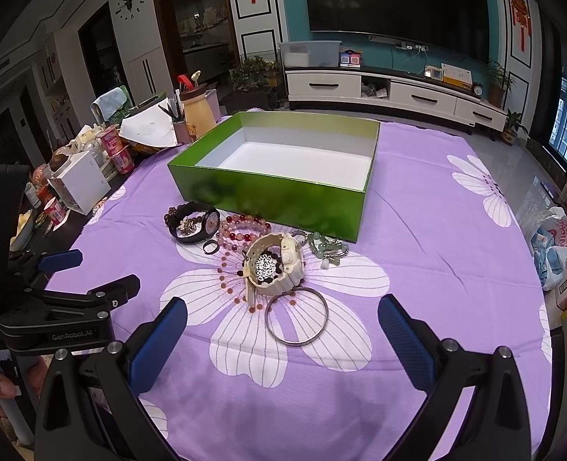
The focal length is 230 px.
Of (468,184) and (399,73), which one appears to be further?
(399,73)

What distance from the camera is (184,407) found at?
150 millimetres

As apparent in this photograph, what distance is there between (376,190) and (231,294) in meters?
0.247

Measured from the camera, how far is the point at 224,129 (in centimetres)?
39.4

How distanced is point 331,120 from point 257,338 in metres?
0.348

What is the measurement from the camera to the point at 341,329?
0.633 feet

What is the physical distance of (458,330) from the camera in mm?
165

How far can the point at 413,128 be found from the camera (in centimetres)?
46.7

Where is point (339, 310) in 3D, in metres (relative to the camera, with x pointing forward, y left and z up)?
(0.206, -0.054, -0.077)

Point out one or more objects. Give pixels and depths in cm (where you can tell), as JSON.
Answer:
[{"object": "silver bangle", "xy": [297, 316]}, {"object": "cream watch", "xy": [277, 264]}, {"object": "black watch", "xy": [194, 223], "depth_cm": 30.9}, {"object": "small dark ring", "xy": [210, 247]}, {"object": "empty green box", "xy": [272, 199], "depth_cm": 26.3}, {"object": "plastic bag", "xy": [554, 247]}]

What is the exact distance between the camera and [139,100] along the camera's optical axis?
228.1 centimetres

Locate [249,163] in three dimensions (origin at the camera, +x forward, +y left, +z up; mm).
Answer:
(402, 62, 122)

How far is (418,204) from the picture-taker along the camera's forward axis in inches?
11.45

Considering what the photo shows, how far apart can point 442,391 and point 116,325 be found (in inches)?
12.23

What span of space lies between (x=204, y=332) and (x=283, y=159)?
0.310 m

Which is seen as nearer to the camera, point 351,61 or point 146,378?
point 146,378

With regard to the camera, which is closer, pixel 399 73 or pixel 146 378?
pixel 146 378

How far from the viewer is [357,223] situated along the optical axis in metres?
0.235
